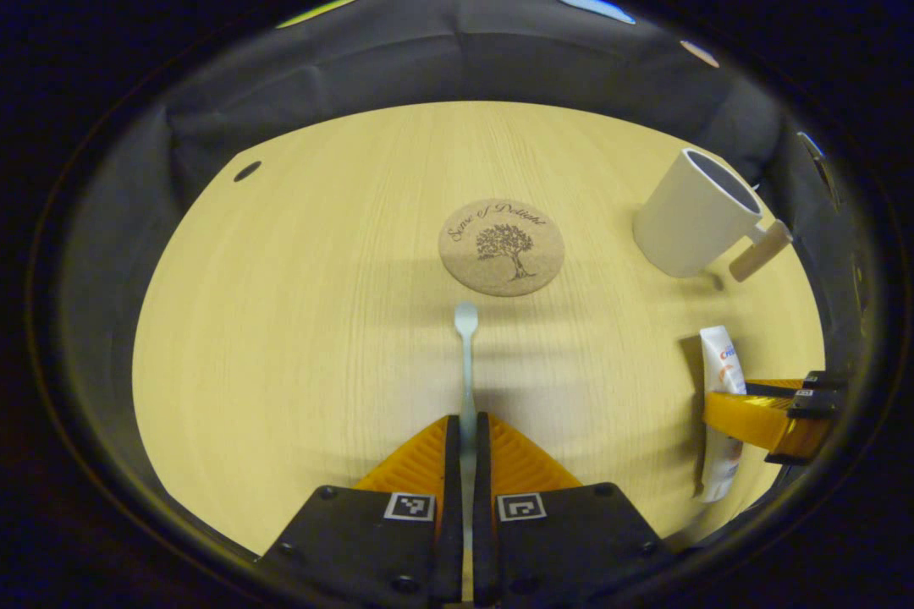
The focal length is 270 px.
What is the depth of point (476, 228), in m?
0.199
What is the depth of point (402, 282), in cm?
18.8
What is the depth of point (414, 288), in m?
0.185
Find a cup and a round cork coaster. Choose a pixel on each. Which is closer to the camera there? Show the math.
Cup: pixel (673, 242), depth ~ 16.0 cm
Round cork coaster: pixel (499, 239), depth ~ 19.4 cm
Depths: 16.0 < 19.4
Closer to the camera: cup
